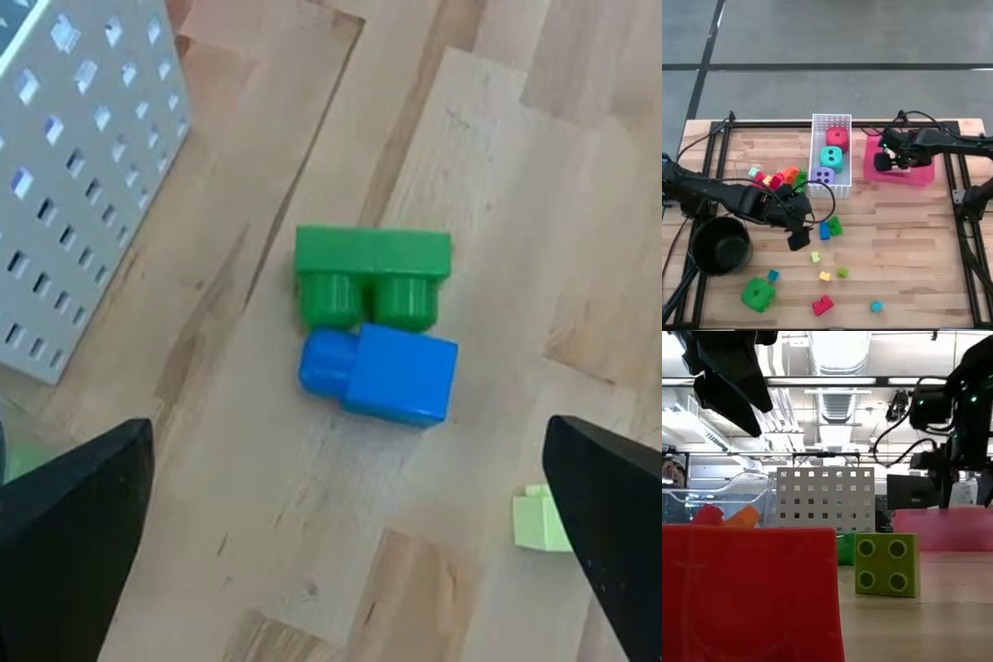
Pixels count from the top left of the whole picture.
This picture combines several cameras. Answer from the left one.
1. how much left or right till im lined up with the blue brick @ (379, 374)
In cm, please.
2.0 centimetres to the right
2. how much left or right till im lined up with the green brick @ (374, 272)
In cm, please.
1.9 centimetres to the right
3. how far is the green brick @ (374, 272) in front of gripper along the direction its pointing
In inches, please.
5.4 inches
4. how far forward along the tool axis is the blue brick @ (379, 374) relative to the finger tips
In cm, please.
11.4 centimetres
